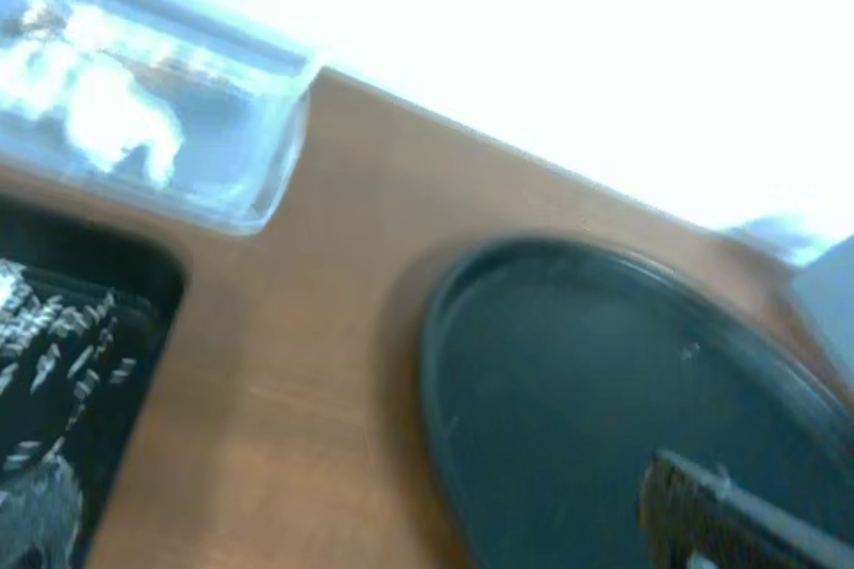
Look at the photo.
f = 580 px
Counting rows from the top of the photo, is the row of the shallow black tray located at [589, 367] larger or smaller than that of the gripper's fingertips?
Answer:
smaller
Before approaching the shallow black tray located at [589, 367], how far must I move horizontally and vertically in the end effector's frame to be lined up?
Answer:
right by 149 mm / down by 147 mm
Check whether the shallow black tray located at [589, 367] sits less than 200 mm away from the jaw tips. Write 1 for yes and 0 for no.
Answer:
0
